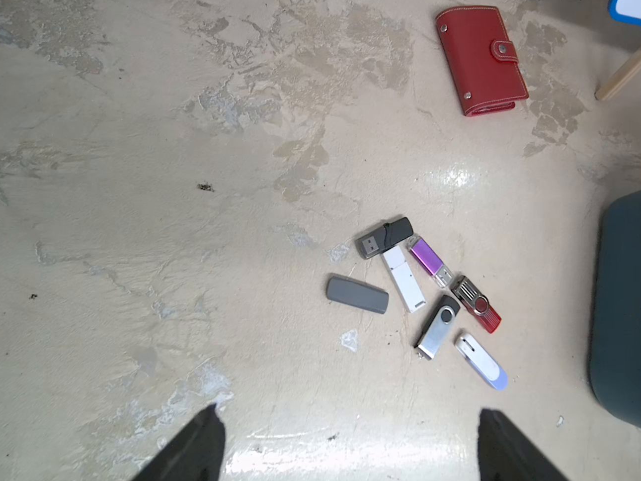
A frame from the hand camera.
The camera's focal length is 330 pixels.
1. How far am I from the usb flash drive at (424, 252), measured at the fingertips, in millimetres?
224 millimetres
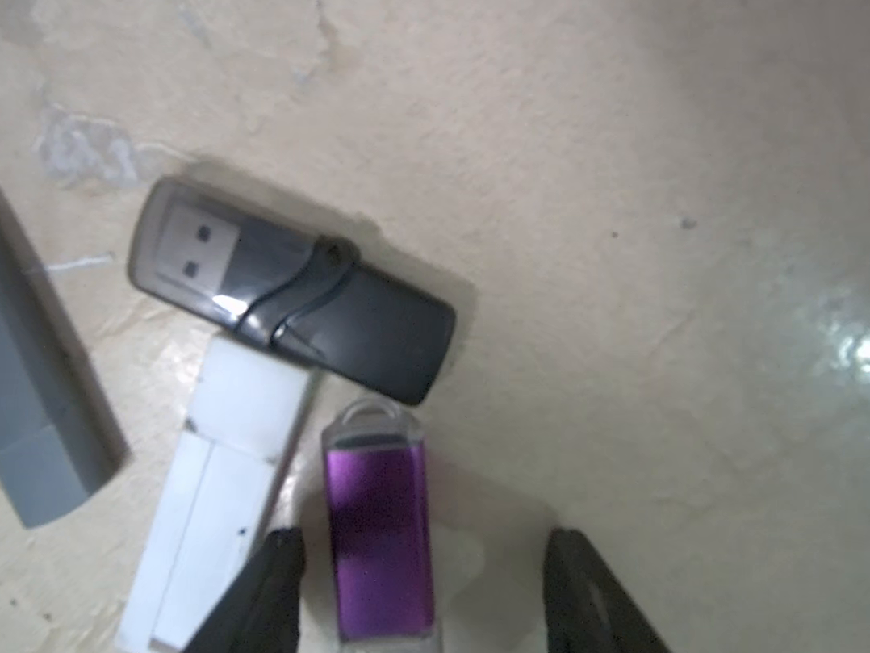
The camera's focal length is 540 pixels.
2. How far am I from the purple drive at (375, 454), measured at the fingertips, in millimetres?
21 millimetres
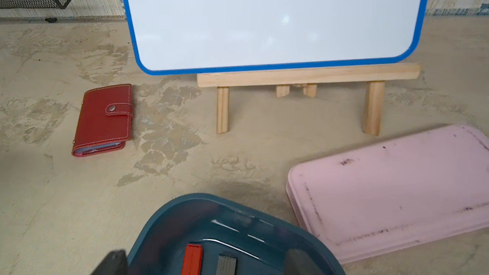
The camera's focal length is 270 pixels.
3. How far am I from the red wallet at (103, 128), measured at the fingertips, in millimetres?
321 millimetres
